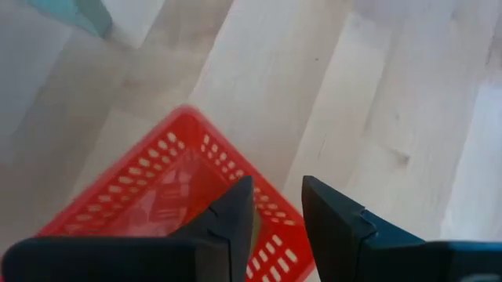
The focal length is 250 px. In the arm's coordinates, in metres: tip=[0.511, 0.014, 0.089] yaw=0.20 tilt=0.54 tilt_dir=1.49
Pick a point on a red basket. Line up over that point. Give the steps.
Red basket: at (150, 193)
Going straight down, the gripper lands at: (262, 187)
Offset right in the picture ≈ -0.070 m
Offset up in the picture ≈ -0.003 m
Picture right, in the arm's axes = (cos(yaw), sin(yaw)) = (cos(0.20), sin(0.20)) = (0.980, 0.199)
Picture up, in the arm's axes = (-sin(yaw), cos(yaw)) = (-0.199, 0.980)
Move = offset right * picture right + offset up * picture up = -0.070 * (0.980, 0.199) + (-0.003) * (-0.199, 0.980) = (-0.068, -0.017) m
New position = tip + move = (0.511, 0.014) + (-0.068, -0.017) = (0.443, -0.003) m
Length of the move = sqrt((-0.068)^2 + (-0.017)^2) = 0.070 m
Lined up before moving (within 0.02 m)? 0.070 >= 0.02, so no
